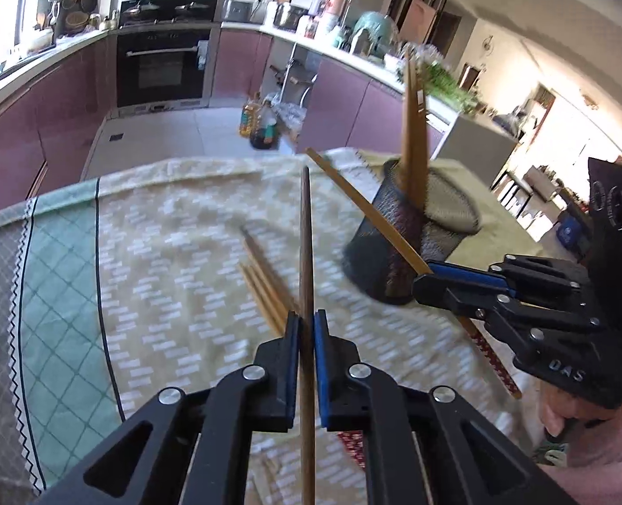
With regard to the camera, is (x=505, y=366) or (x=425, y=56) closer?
(x=505, y=366)

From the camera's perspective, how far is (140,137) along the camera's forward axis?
59.03 inches

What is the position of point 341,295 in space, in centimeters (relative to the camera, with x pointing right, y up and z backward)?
(2.4, -3.4, -21.8)

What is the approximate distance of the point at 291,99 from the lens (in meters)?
1.55

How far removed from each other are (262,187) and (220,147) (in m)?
1.57

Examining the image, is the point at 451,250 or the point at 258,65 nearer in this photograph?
the point at 451,250

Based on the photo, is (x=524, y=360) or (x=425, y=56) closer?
(x=524, y=360)

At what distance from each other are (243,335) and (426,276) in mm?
121

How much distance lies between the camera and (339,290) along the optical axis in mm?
220

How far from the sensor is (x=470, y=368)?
19.9 centimetres

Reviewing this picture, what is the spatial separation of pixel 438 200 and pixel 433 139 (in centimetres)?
64.2

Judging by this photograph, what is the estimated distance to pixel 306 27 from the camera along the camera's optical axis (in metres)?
1.35

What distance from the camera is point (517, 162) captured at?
4200 mm

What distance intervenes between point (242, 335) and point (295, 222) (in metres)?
0.12

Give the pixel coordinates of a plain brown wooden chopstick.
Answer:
(306, 237)

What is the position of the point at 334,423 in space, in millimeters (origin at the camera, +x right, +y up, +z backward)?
(7, -47, -64)

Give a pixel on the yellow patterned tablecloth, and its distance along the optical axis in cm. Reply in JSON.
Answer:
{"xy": [168, 273], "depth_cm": 18.6}

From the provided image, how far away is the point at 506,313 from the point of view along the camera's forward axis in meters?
0.10

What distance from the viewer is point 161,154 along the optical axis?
1433 mm
